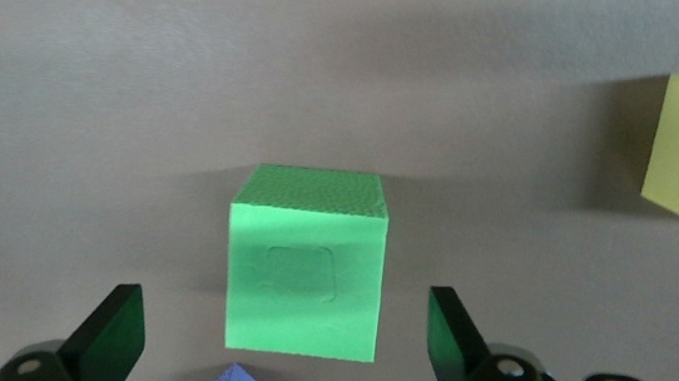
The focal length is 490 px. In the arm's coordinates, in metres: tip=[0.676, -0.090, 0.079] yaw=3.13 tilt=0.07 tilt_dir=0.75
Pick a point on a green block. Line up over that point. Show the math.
Green block: pixel (307, 232)
Spot straight below the gripper: (292, 281)
Error right in the picture ≈ 0.007 m
Error up in the picture ≈ 0.020 m
Picture right, in the arm's axes = (cos(yaw), sin(yaw)) = (cos(3.13), sin(3.13)) = (-1.000, 0.012)
Picture up, in the arm's axes = (-sin(yaw), cos(yaw)) = (-0.012, -1.000)
Move = error right · picture right + error up · picture up = 0.007 · (-1.000, 0.012) + 0.020 · (-0.012, -1.000) = (-0.007, -0.020) m
New position = tip + move = (0.676, -0.090) + (-0.007, -0.020) = (0.669, -0.110) m
Distance to move = √((-0.007)² + (-0.020)²) = 0.021 m
Lined up already (within 0.02 m)? 0.021 ≥ 0.02, so no
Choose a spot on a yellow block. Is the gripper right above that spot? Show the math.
Yellow block: pixel (678, 182)
Spot straight below the gripper: (292, 281)
Error right in the picture ≈ 0.168 m
Error up in the picture ≈ 0.029 m
Picture right, in the arm's axes = (cos(yaw), sin(yaw)) = (cos(3.13), sin(3.13)) = (-1.000, 0.012)
Picture up, in the arm's axes = (-sin(yaw), cos(yaw)) = (-0.012, -1.000)
Move = error right · picture right + error up · picture up = 0.168 · (-1.000, 0.012) + 0.029 · (-0.012, -1.000) = (-0.168, -0.027) m
New position = tip + move = (0.676, -0.090) + (-0.168, -0.027) = (0.508, -0.117) m
Distance to move = √((-0.168)² + (-0.027)²) = 0.170 m
Lined up (within 0.02 m)? 0.170 ≥ 0.02, so no
